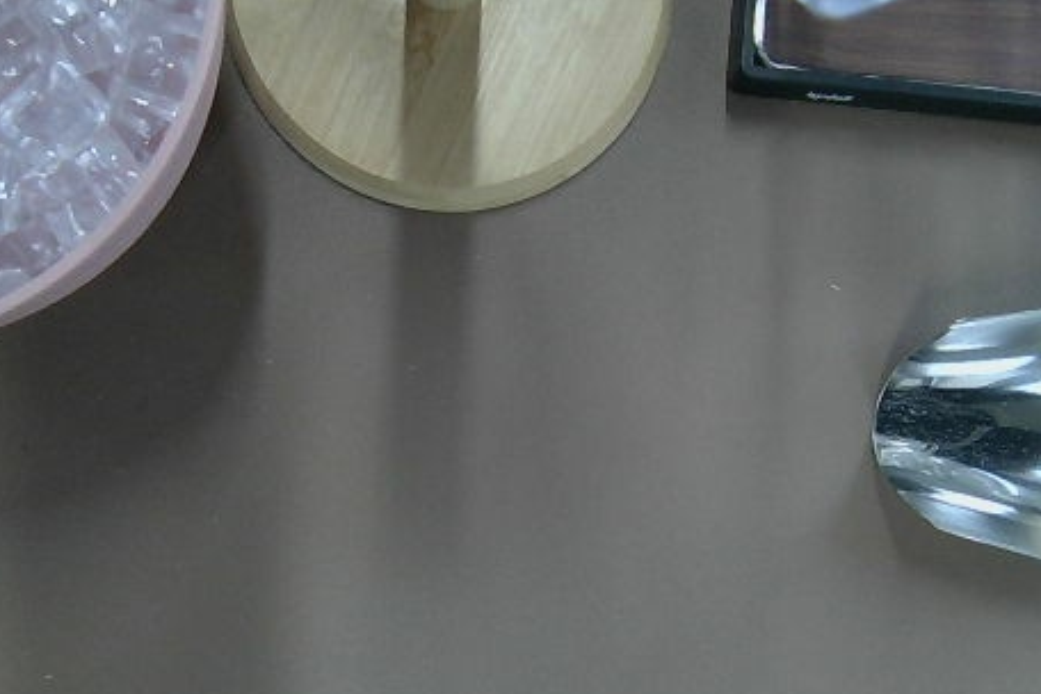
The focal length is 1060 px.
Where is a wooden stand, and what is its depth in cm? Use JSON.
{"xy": [453, 67], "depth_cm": 35.1}
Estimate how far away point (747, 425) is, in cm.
36.9
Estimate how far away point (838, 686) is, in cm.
37.1
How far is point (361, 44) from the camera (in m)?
0.349
